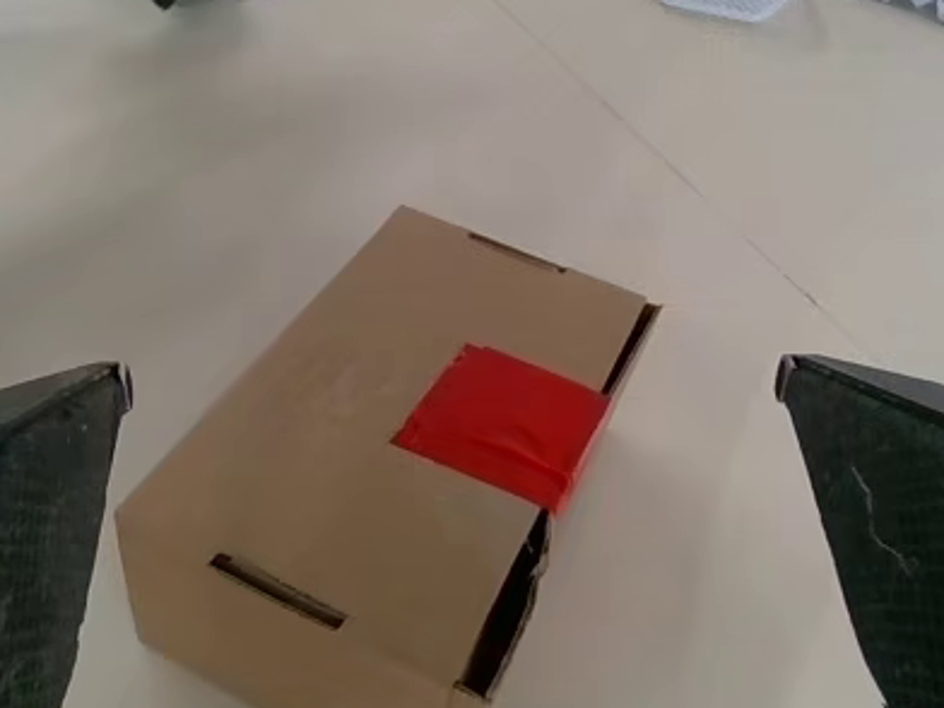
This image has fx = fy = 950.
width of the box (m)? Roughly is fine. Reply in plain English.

The width across the box works out to 0.09 metres.

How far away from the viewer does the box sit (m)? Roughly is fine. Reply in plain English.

The box lies at roughly 0.21 metres from the camera.

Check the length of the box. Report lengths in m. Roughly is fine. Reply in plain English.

Tip to tip, the box measures about 0.16 metres.

